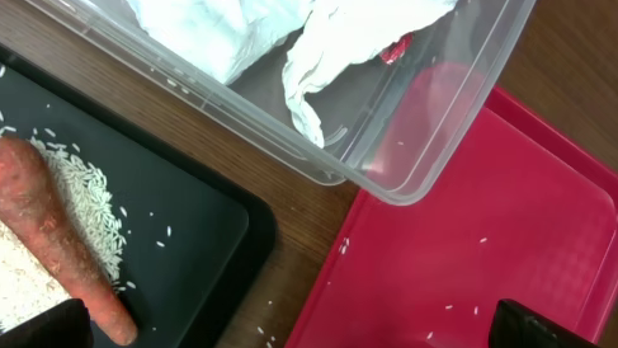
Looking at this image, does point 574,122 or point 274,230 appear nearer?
point 274,230

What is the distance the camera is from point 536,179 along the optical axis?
381 millimetres

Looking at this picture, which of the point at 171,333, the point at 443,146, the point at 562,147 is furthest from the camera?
the point at 562,147

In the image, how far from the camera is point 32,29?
242 mm

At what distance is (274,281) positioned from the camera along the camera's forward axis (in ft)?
1.005

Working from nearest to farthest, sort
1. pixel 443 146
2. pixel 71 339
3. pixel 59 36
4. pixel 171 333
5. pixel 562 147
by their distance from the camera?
1. pixel 71 339
2. pixel 443 146
3. pixel 59 36
4. pixel 171 333
5. pixel 562 147

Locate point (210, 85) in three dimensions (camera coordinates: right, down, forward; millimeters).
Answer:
(-54, -48, 222)

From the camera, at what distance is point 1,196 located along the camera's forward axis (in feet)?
0.686

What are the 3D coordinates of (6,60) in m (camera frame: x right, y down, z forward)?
(-0.179, -0.067, 0.236)

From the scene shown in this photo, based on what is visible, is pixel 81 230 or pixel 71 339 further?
pixel 81 230

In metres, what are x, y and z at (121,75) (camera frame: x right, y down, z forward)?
(-0.121, -0.063, 0.260)

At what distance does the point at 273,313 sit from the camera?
308mm

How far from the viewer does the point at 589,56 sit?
398 mm

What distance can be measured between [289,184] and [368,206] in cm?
6.6

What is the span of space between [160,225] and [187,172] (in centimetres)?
4.0

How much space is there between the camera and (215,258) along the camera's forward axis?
0.950 feet

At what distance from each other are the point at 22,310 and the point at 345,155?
0.779ft

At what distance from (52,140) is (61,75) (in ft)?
0.133

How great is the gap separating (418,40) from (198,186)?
0.193 m

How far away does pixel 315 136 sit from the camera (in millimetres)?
289

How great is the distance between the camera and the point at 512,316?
8.8 cm

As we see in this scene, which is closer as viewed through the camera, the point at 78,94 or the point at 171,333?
the point at 78,94

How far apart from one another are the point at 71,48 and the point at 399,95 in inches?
8.90
